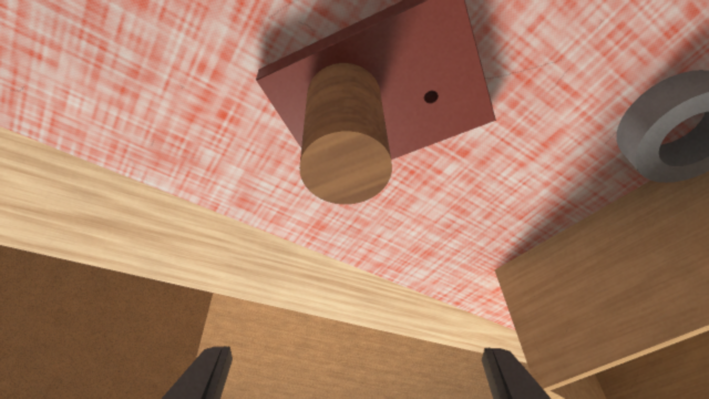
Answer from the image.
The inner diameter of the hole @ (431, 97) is 0.7 cm.
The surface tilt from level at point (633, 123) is 90°.
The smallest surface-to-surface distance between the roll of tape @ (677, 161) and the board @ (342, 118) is 6.9 cm.
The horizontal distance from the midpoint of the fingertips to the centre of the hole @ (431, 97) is 3.9 cm.
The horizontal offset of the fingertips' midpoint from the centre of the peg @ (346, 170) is 1.0 cm.
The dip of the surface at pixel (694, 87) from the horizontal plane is 90°.
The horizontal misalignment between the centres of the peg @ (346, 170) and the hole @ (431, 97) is 4.0 cm.
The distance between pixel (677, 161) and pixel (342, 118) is 18.4 cm.
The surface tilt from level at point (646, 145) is 1°.
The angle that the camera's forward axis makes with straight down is 42°.
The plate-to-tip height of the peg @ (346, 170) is 5.2 cm.
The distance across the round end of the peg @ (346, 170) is 3.3 cm.
